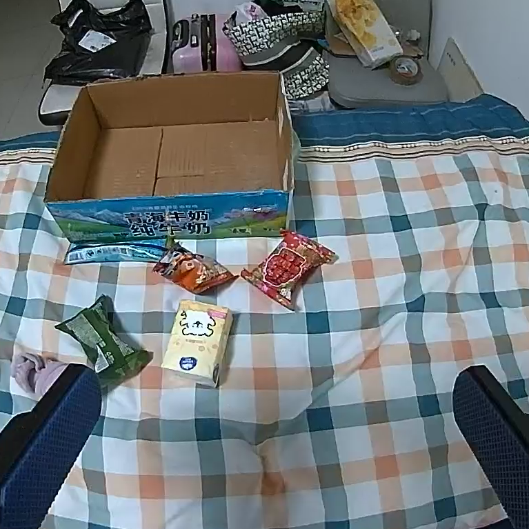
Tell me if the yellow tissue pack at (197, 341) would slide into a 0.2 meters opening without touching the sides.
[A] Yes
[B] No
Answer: A
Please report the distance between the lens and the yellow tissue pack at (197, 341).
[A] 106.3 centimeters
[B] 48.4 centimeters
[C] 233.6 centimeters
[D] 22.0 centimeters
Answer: B
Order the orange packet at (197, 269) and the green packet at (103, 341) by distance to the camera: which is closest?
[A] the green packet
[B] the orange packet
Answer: A
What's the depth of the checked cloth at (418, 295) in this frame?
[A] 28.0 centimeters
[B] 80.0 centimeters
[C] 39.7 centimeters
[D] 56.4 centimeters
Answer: D
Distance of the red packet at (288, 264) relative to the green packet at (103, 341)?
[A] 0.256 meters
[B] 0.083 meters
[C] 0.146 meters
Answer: A
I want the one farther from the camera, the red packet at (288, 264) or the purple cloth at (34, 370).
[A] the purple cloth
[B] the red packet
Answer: B
